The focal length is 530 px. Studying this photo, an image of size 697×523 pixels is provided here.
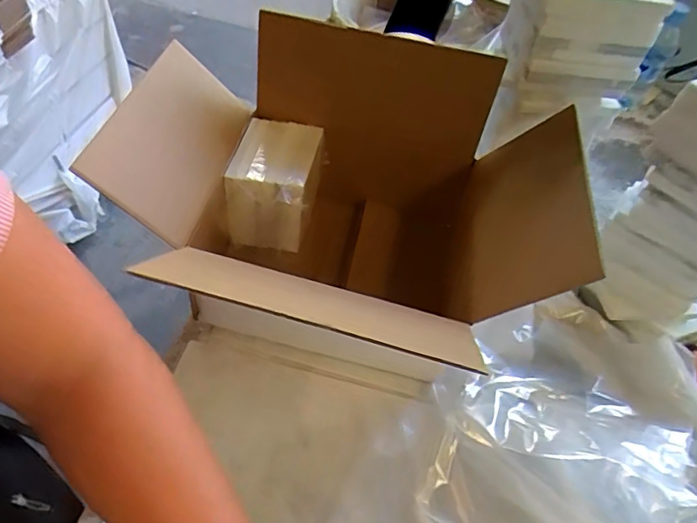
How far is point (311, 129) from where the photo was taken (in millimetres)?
566

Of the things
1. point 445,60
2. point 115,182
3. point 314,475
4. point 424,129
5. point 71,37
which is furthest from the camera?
point 71,37

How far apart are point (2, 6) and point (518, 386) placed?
111.1 cm

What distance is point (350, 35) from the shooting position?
1.670 feet

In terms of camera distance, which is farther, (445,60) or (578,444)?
(445,60)

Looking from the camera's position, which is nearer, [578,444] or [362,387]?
[578,444]

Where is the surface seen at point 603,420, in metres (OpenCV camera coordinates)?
(0.215, 0.135, 0.463)

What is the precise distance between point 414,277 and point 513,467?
26.6 cm

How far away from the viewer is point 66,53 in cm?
120.6

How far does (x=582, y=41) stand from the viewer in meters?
0.45

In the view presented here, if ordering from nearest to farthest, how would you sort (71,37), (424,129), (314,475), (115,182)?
1. (115,182)
2. (314,475)
3. (424,129)
4. (71,37)

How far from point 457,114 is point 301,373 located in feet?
1.04

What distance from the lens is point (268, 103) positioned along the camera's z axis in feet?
1.83

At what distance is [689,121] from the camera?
410mm

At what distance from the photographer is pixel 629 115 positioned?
2.598ft

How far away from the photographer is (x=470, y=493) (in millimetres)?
462

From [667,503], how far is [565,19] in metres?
0.37

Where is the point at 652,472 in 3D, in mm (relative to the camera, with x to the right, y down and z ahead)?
(221, 154, 402)

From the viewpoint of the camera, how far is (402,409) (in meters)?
0.50

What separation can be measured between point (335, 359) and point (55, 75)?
110.9 centimetres

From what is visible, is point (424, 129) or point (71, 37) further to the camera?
point (71, 37)

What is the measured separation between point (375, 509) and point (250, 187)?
1.028 ft

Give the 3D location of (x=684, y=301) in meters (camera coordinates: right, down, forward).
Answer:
(0.305, 0.036, 0.500)
